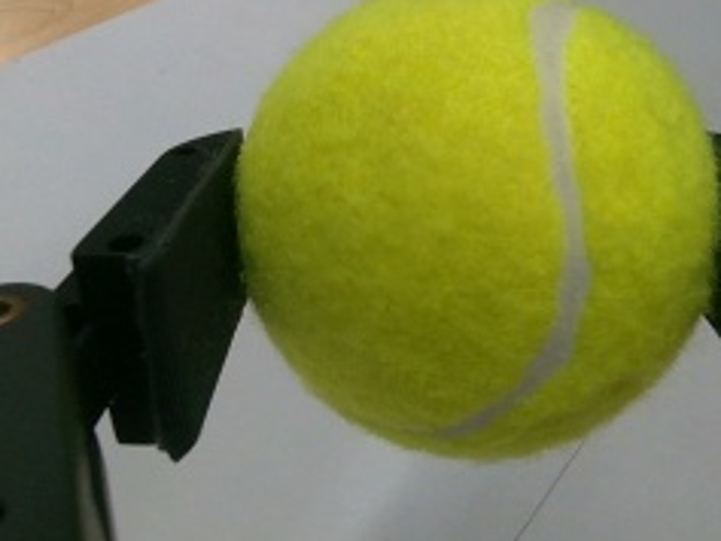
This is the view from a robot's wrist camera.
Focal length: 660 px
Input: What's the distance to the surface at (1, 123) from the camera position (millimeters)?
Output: approx. 297 mm
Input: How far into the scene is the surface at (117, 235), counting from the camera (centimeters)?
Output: approx. 7.7 cm
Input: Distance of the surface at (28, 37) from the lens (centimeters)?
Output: approx. 36.7 cm
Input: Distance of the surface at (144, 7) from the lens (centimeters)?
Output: approx. 35.5 cm
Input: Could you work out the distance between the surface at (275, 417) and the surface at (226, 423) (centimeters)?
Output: approx. 1.5 cm
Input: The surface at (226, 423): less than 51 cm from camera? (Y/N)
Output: Y
